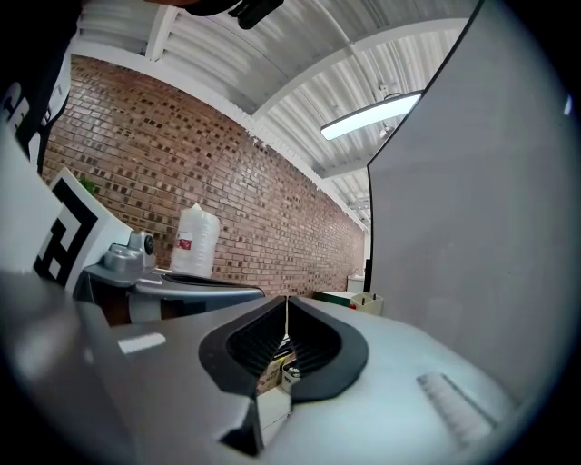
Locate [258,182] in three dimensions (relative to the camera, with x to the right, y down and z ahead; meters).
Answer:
(-0.361, -0.547, 1.490)

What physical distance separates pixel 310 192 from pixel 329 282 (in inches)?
71.01

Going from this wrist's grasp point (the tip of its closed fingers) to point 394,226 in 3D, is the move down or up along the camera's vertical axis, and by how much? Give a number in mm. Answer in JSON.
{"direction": "up", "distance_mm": 68}

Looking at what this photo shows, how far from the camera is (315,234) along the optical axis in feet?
7.616

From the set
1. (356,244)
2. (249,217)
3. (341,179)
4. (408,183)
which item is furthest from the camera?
(356,244)

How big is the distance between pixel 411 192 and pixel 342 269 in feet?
10.028

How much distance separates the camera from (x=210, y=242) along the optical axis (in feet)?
2.676

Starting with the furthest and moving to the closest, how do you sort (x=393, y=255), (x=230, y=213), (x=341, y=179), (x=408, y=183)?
(x=341, y=179) → (x=230, y=213) → (x=393, y=255) → (x=408, y=183)

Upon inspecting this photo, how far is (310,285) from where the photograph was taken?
2130mm

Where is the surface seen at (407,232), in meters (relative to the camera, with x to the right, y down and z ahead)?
(0.444, 0.011, 0.428)

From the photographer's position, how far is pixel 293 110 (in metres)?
1.499

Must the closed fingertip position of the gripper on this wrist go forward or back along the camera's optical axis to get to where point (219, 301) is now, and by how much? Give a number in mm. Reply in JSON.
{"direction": "back", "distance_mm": 20}

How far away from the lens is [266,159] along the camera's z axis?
5.199 feet

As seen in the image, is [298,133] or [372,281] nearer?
[372,281]

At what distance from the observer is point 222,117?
1132 millimetres

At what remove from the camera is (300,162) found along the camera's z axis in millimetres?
2116

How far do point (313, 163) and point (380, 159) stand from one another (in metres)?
2.128

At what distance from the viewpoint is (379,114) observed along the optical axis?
97.3 cm

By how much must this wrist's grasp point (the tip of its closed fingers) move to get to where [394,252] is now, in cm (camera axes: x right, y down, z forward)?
(44.0, 4.2, 37.9)

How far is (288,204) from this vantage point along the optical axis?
1843 millimetres

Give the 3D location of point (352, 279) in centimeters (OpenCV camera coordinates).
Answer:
(159.0, 124.8, 319.7)

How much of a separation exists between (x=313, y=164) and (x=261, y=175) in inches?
58.46

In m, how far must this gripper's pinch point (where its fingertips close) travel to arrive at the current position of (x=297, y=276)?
1.898

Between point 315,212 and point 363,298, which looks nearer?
point 363,298

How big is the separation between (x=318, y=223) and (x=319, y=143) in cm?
138.6

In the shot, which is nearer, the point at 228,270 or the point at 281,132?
the point at 228,270

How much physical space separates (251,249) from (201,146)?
1113mm
